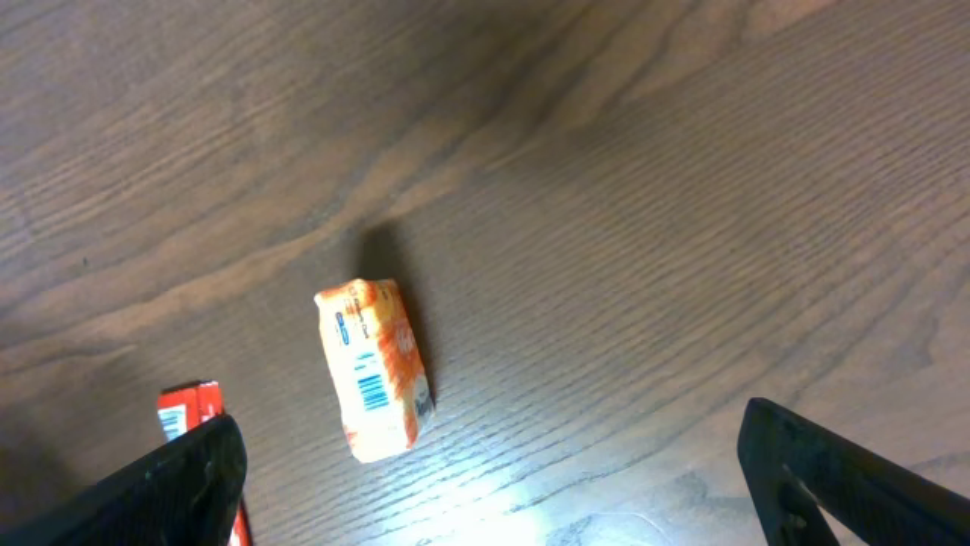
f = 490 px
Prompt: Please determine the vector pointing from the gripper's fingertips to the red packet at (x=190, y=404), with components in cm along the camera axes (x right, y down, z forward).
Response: [-15.8, 3.8, 17.1]

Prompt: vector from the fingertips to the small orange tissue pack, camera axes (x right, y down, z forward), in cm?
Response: [-4.4, 0.4, 11.0]

